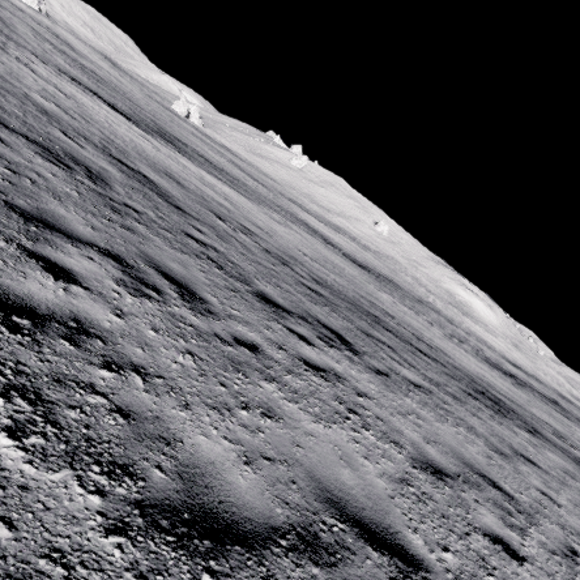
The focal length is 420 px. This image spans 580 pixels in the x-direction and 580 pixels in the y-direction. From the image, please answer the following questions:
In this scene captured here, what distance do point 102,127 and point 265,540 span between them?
15501 millimetres

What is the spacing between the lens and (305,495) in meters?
3.25

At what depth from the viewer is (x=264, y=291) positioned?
846cm

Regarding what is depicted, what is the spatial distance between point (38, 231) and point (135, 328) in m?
1.70

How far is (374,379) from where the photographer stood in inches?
302

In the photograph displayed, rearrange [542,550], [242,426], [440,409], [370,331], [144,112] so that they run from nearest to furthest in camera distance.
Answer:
[242,426] → [542,550] → [440,409] → [370,331] → [144,112]

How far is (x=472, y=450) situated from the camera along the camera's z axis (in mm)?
7460

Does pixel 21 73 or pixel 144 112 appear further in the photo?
pixel 144 112

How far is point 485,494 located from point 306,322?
428 cm

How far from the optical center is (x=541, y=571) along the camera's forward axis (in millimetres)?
4638

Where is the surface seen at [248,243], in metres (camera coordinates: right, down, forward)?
(-1.19, -1.27, 12.34)

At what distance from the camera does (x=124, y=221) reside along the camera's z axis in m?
6.98

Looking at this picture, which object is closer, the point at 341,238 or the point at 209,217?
the point at 209,217

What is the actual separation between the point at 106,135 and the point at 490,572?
14824 mm

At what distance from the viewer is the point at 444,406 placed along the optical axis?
9174 mm

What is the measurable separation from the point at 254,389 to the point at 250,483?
4.83ft

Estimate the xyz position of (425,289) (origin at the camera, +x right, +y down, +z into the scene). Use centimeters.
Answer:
(2119, 24, 6617)

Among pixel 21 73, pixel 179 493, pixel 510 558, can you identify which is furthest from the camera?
pixel 21 73

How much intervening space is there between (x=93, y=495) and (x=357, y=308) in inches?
485

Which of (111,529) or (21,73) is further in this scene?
(21,73)

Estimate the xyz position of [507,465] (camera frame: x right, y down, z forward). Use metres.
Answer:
(4.33, 3.51, 7.98)

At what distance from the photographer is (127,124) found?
2066 centimetres

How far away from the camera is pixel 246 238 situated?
1287cm
